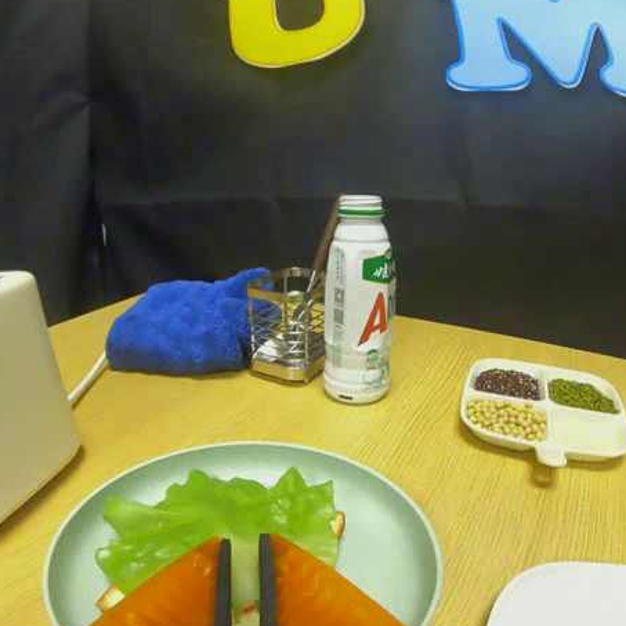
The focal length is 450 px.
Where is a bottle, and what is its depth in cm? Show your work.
Position in the image: (357, 296)
Edge pixels: (323, 299), (395, 300)
Size in the image = √((395 - 323)² + (300 - 299)²) = 72 px
Real size ≈ 6.4 cm
Depth = focal length · real size / size in the image = 450 · 6.4 / 72 = 40.0 cm
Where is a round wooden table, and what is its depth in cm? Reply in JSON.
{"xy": [458, 499], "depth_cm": 28.5}
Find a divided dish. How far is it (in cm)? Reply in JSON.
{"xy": [547, 411], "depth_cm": 34.7}
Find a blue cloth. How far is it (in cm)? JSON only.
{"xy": [184, 329], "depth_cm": 51.0}
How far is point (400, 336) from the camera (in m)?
0.58
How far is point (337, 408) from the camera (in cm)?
42.9
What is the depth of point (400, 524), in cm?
24.3
